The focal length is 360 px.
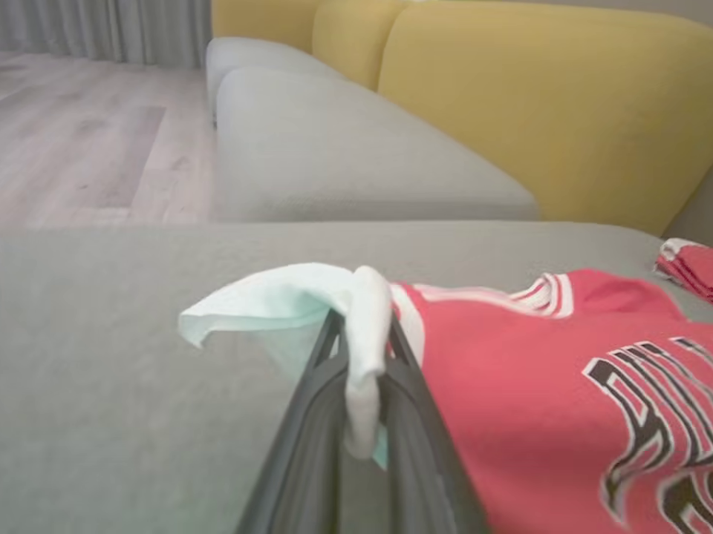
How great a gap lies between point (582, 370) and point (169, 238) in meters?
0.301

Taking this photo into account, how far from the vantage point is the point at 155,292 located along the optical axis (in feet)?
0.779

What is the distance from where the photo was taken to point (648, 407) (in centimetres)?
12.7

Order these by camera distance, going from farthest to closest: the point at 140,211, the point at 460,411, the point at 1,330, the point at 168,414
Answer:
the point at 140,211 > the point at 1,330 > the point at 168,414 > the point at 460,411

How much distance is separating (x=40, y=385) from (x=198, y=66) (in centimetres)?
357.8

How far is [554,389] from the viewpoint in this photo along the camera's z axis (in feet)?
0.411

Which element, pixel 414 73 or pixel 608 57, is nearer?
pixel 608 57

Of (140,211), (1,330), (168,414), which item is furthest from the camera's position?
(140,211)

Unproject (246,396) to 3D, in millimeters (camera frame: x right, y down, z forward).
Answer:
(-56, 66, 183)

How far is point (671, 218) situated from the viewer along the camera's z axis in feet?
2.507

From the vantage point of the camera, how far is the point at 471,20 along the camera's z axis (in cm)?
99.3

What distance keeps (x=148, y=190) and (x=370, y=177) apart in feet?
3.059

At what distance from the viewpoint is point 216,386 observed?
0.605 ft

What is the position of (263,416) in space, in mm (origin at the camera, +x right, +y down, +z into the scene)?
(-46, 74, 175)

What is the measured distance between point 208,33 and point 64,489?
362.6cm

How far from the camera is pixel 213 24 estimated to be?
2.319m

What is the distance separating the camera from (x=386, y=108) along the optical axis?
1.058 m

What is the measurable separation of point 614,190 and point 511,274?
488 millimetres

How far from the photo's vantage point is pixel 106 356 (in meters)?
0.189

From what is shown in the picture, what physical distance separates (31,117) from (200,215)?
3.732 ft

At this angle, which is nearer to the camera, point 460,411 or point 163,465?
point 460,411

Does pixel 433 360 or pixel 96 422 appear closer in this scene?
pixel 433 360

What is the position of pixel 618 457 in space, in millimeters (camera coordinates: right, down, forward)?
(89, 65, 116)
